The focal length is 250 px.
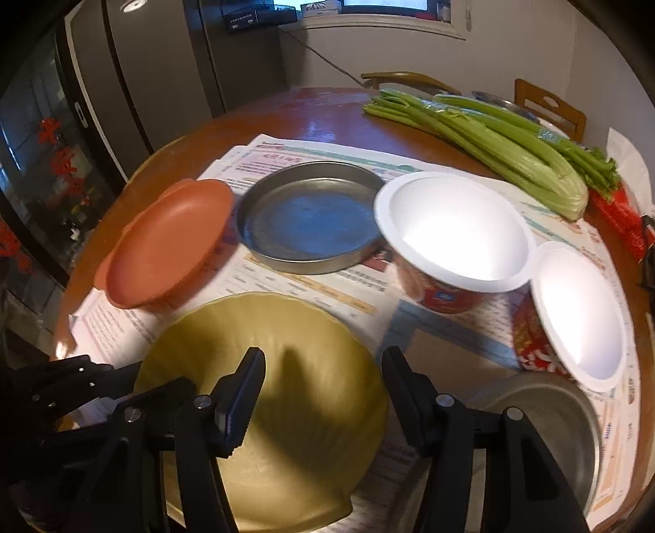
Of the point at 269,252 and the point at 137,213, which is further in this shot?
the point at 137,213

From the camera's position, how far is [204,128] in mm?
433

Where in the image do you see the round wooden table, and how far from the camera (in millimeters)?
[318, 107], 424 millimeters

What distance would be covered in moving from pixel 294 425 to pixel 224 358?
2.43 inches

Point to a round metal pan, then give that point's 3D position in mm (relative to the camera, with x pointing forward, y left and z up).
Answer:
(310, 217), at (218, 12, 61)

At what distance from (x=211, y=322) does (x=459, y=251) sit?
186mm

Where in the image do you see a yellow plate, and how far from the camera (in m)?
[278, 393], 0.136 m

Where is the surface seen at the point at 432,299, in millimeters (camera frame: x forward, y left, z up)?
(142, -65, -8)

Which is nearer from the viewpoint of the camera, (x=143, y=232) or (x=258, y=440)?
(x=258, y=440)

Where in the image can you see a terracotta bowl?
(164, 245)

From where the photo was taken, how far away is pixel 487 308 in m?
0.15

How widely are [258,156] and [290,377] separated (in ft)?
0.96

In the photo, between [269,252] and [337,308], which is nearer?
[337,308]

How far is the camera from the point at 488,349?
0.14 metres

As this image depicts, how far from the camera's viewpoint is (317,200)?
0.23 meters

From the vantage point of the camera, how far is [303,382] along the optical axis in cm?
13.7

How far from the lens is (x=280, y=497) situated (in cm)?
9.7

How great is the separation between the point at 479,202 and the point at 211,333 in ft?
0.68

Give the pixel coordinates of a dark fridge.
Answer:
(123,81)

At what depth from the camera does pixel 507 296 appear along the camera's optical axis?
0.510 feet

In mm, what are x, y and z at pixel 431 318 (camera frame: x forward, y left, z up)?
(154, -70, -21)

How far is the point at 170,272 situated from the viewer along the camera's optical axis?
0.624 feet
